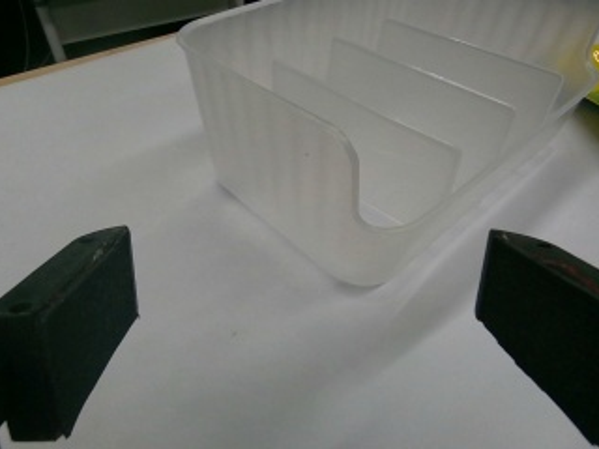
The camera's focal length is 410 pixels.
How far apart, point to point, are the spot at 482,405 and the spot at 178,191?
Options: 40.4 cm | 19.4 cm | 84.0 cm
19.4 cm
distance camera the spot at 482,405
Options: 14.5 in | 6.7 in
6.7 in
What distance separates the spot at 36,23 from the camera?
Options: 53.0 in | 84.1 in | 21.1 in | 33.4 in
53.0 in
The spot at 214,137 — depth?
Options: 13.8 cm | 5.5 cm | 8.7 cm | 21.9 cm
21.9 cm
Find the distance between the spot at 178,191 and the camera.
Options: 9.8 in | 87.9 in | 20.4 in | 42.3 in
9.8 in
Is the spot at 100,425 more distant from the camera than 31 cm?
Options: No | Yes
No
